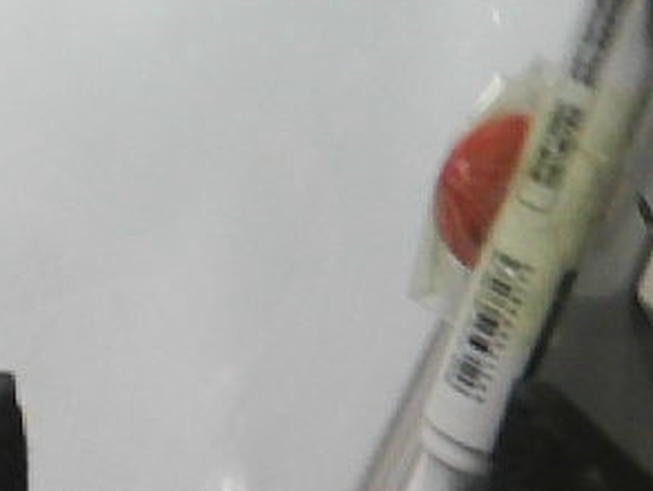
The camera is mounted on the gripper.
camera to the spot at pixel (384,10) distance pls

0.330 m

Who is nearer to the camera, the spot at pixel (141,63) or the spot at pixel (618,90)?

The spot at pixel (618,90)

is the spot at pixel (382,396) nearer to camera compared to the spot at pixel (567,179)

No

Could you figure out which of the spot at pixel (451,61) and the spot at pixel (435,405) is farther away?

The spot at pixel (451,61)

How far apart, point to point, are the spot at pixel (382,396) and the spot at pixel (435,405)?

0.105 m

